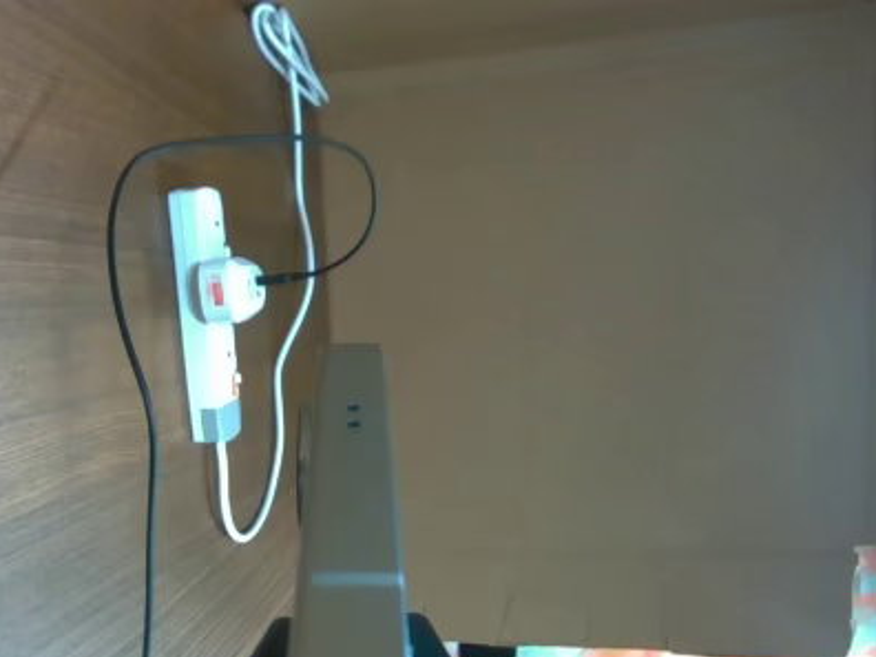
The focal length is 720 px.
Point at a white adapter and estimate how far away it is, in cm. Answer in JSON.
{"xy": [217, 277], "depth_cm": 54.6}
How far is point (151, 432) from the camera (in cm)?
52.5
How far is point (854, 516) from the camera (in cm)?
86.1
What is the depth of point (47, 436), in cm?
41.5
